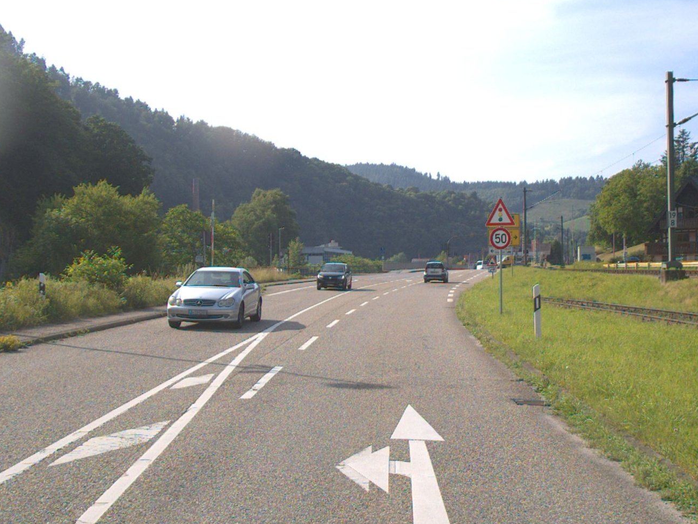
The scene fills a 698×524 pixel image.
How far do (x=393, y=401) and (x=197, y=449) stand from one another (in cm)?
309

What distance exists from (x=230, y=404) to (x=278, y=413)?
0.65 meters

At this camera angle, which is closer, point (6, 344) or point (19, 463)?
point (19, 463)

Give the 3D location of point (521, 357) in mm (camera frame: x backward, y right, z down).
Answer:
(-13365, 2687, 1406)

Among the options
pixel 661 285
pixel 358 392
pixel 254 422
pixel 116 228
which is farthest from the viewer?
pixel 116 228

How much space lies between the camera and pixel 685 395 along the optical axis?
806 cm

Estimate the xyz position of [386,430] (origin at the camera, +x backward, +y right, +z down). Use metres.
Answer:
(-7.59, 0.33, 1.41)

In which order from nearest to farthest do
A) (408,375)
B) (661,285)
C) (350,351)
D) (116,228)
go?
(408,375) < (350,351) < (661,285) < (116,228)

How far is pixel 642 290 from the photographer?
1278 inches

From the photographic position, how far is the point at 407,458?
6.61 metres

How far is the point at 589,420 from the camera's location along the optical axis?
821cm

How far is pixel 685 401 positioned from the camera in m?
7.77

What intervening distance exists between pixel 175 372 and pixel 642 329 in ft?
30.5

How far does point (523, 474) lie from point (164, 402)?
424 centimetres

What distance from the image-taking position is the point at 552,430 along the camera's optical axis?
7935 mm

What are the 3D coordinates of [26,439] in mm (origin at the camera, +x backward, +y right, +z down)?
(-7231, -2645, 1387)

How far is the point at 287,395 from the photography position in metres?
9.70

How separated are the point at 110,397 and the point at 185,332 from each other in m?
8.51

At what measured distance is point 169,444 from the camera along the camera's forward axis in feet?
23.1

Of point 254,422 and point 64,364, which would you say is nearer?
point 254,422

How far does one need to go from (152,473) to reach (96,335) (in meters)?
11.4

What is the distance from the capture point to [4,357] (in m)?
13.1

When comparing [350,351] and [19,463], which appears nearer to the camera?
[19,463]
